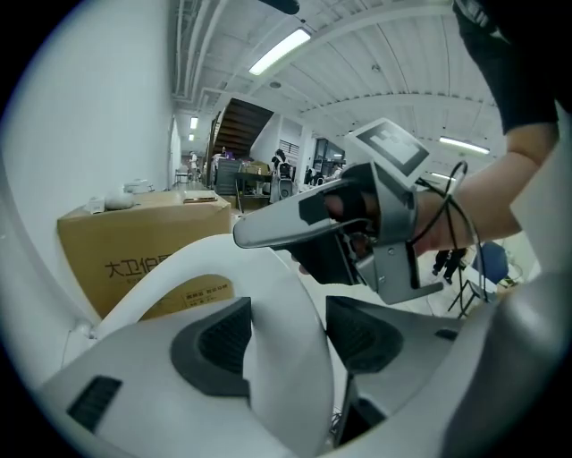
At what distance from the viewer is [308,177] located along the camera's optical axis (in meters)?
4.106

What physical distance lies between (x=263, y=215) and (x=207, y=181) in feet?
15.999

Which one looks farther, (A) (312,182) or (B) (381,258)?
(A) (312,182)

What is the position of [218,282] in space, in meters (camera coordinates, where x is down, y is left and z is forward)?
(0.282, 0.371, 0.644)

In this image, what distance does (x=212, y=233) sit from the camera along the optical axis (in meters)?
0.544

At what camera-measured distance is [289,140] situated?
3710 millimetres

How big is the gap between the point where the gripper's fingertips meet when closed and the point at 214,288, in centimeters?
71.6

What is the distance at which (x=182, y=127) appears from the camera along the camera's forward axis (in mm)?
3249

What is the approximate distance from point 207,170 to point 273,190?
2703 mm

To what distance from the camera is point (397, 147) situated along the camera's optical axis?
0.263 feet

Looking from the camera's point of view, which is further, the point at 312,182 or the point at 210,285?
the point at 312,182

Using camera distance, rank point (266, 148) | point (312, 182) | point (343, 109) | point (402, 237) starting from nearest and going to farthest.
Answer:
point (402, 237), point (343, 109), point (266, 148), point (312, 182)

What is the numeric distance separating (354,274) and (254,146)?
5.015m

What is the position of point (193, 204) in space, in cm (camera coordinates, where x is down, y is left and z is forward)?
(-10.0, 37.7, 46.8)

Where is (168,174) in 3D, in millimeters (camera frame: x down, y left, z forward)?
(-1490, 3264, 2804)

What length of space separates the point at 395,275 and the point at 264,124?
15.179 feet

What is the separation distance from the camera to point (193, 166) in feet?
14.060

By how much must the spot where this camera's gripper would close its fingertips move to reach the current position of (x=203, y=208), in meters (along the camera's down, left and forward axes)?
(-0.137, 0.353, 0.381)

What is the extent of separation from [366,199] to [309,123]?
457.9 centimetres

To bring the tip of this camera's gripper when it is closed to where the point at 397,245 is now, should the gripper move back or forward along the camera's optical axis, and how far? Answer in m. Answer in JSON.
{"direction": "back", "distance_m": 0.027}

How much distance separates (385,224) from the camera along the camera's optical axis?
0.077 metres

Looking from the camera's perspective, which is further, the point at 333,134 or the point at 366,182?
the point at 333,134

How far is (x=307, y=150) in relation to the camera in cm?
372.8

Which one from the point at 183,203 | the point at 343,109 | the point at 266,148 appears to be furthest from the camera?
the point at 266,148

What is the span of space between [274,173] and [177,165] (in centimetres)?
421.2

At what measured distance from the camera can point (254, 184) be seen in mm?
3095

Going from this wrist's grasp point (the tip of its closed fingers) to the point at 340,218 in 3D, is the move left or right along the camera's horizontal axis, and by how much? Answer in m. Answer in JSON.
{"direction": "right", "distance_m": 0.029}
